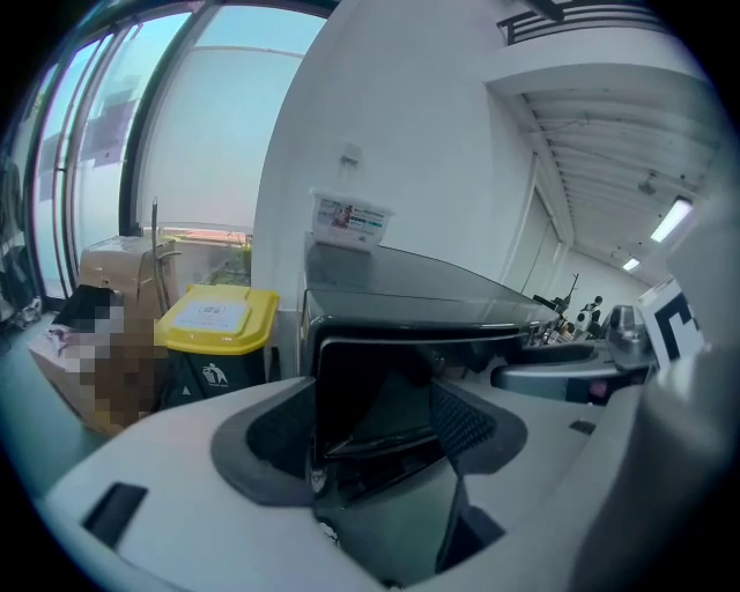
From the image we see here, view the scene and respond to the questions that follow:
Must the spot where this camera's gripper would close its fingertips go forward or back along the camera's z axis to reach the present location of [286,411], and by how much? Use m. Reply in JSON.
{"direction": "back", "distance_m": 0.051}

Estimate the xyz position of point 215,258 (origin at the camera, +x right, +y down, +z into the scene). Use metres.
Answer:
(-0.939, -0.213, 0.828)

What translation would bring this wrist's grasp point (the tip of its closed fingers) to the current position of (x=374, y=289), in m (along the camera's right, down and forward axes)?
(-0.006, -0.056, 0.013)

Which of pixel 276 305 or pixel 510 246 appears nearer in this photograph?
pixel 276 305

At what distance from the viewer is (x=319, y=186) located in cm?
70.4

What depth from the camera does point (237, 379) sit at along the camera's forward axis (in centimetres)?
45.5

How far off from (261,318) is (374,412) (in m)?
0.553

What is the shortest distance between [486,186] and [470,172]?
0.801 feet

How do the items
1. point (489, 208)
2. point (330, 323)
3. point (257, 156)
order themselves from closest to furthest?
point (330, 323)
point (257, 156)
point (489, 208)

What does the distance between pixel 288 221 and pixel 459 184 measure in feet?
3.636

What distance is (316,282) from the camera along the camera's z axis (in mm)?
113

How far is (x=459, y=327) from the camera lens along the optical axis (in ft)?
0.350

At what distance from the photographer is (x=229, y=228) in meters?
0.779

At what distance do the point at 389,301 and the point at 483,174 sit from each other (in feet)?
5.186

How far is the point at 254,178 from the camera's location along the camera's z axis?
0.730m

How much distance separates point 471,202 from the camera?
3.660 ft

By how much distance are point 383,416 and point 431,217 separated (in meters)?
1.149

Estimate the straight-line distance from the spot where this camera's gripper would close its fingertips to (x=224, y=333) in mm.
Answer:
502

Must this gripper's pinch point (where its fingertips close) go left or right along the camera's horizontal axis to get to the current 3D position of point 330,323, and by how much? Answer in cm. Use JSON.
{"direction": "left", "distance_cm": 2.9}

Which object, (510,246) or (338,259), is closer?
(338,259)

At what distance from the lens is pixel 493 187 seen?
1.155 meters

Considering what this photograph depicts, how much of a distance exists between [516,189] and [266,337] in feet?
7.613

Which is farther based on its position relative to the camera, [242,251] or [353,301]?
[242,251]

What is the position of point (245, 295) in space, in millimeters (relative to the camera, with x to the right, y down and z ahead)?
(-498, 7, 599)

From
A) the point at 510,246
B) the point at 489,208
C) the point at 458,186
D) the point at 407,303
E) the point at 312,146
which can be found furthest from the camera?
the point at 510,246

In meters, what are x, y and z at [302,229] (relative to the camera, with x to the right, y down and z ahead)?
(-0.321, -0.297, 0.744)

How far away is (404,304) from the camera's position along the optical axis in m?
0.113
